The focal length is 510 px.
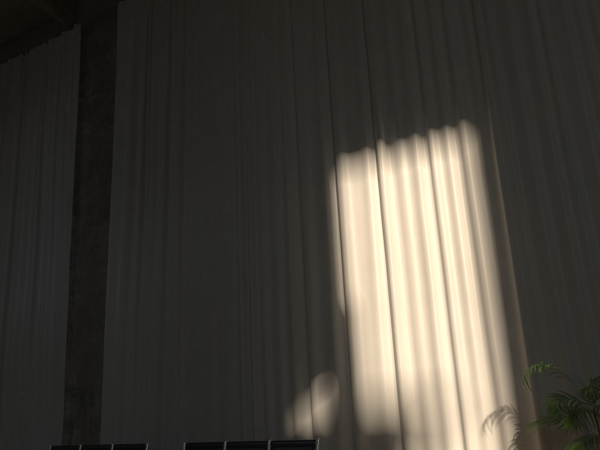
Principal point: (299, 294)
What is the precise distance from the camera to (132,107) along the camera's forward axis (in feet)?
29.2

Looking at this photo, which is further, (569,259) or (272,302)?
(272,302)

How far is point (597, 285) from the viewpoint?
5215mm

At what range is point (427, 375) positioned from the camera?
5.85 metres

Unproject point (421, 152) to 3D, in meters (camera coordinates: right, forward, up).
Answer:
(1.51, 6.40, 1.77)

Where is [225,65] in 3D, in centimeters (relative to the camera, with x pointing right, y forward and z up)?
(-117, 810, 360)

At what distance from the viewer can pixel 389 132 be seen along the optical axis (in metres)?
6.65

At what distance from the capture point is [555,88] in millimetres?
5761

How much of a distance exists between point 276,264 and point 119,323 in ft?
9.45

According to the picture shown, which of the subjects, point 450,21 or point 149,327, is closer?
point 450,21

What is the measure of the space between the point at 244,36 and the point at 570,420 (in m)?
7.00

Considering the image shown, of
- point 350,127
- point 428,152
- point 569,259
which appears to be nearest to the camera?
point 569,259

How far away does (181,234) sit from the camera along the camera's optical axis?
7.88 metres

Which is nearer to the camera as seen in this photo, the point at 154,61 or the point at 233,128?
the point at 233,128

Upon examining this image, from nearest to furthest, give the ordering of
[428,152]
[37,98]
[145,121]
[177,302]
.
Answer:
[428,152], [177,302], [145,121], [37,98]

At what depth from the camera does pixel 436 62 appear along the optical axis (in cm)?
647

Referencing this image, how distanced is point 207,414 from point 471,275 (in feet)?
12.9

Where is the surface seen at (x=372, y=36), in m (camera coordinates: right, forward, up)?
(0.98, 6.91, 3.47)

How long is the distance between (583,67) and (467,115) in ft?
4.18

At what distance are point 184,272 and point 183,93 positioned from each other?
301 cm

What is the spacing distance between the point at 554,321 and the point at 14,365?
8.57 meters

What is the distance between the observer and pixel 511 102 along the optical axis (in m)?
6.00

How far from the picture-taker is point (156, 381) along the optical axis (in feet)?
24.7
